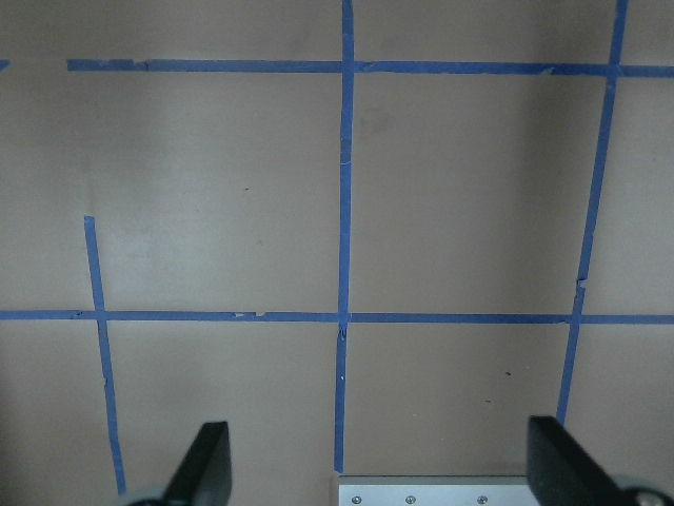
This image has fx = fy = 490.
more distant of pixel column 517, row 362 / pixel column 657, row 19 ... pixel column 517, row 362
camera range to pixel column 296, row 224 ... 18.6 inches
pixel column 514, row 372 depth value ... 20.3 inches
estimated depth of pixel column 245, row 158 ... 18.0 inches
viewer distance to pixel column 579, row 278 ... 19.3 inches
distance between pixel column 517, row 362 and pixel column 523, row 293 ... 3.0 inches
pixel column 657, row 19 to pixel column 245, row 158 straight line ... 15.2 inches
